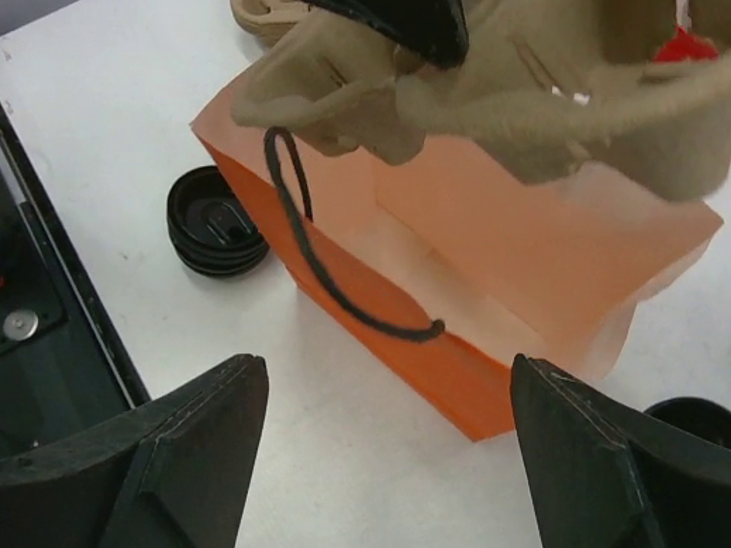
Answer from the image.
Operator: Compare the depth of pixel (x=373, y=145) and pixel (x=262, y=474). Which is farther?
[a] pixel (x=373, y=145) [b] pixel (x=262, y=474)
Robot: [b] pixel (x=262, y=474)
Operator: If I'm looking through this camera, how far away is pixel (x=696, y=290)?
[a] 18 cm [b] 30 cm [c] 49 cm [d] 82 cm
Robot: [c] 49 cm
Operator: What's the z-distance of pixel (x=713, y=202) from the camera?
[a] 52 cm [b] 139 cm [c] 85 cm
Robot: [a] 52 cm
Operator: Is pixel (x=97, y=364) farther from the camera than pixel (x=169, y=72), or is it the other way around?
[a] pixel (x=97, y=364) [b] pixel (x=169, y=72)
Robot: [b] pixel (x=169, y=72)
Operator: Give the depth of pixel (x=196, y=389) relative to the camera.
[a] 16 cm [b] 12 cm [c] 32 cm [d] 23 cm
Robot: [b] 12 cm
